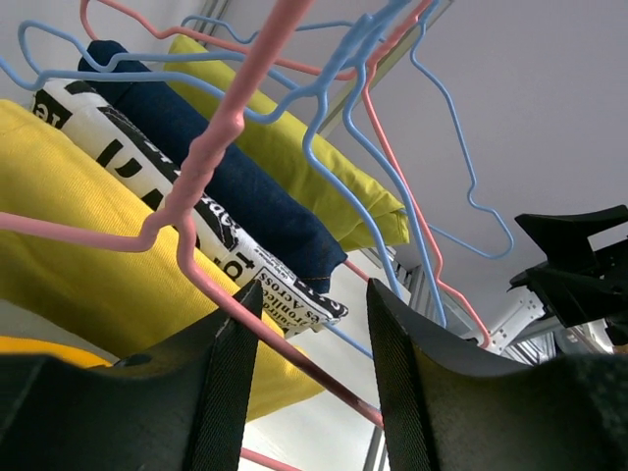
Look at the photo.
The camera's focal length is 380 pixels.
In this picture, how far from the camera is the surface at (234, 183)? Measure in cm.
29.0
Can you tell how far the surface at (332, 242) is from the camera? Measure in cm.
29.8
what is distance between the surface at (108, 152) and the surface at (286, 48)
Measure in cm.
63.3
Can you tell how far the surface at (249, 177) is from the camera? Measure in cm.
29.3
In terms of distance from the camera, does the surface at (286, 48) exceed the surface at (443, 394)? Write 1 for yes and 0 for no.
1
What's the depth to the surface at (35, 44)? Measure in cm.
48.1
